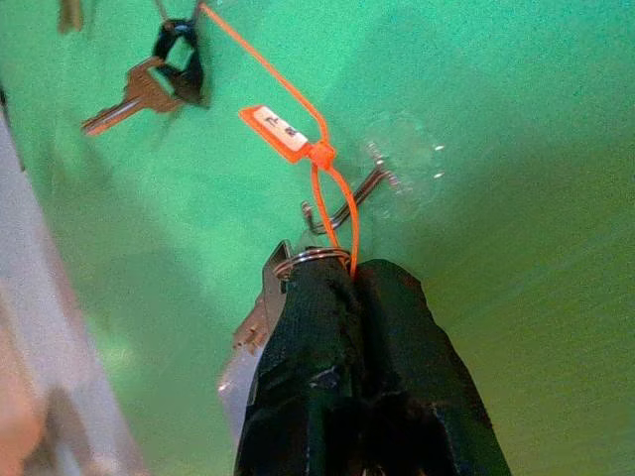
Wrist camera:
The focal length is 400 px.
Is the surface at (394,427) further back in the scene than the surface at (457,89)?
no
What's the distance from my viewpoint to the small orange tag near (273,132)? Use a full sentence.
The small orange tag near (273,132) is at a depth of 10.5cm.
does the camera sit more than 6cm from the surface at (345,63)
yes
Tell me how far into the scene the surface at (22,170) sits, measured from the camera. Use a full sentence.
The distance between the lens and the surface at (22,170) is 34.8cm.
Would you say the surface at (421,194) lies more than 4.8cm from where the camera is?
yes
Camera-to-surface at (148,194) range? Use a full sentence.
In this image, the depth of the surface at (148,194) is roughly 19.9cm.
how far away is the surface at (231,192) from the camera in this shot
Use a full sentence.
In camera coordinates, the surface at (231,192) has a depth of 15.1cm.
